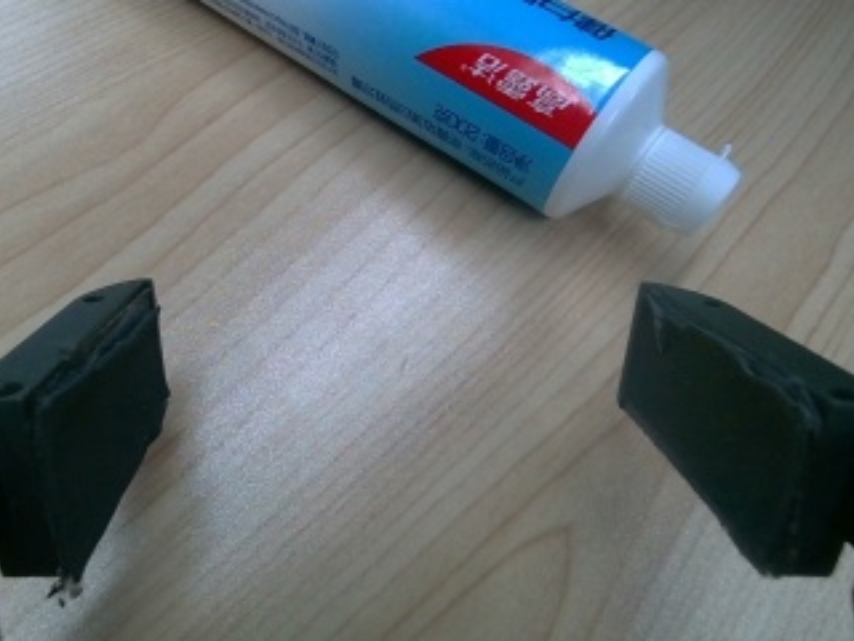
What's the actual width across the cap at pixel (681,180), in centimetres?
Roughly 1.7 centimetres.
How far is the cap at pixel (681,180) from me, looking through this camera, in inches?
Depth: 4.4 inches.
